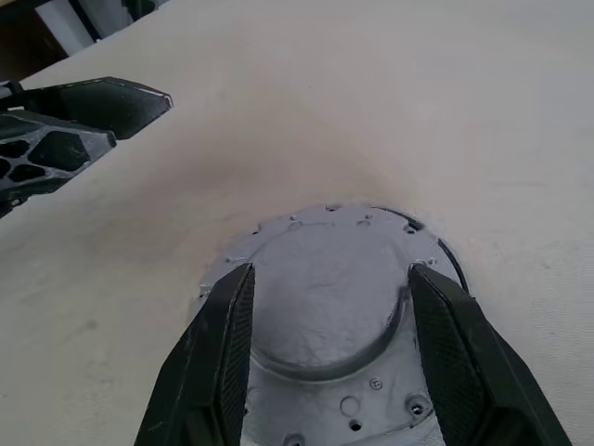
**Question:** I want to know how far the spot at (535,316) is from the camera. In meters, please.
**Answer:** 0.129

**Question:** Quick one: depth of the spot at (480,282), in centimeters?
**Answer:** 14.5

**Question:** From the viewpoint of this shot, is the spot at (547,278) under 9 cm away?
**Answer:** no

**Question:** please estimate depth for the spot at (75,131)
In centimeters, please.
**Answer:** 10.7

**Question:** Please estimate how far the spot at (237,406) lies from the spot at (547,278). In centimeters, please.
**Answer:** 12.6

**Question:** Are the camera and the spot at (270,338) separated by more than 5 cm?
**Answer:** yes

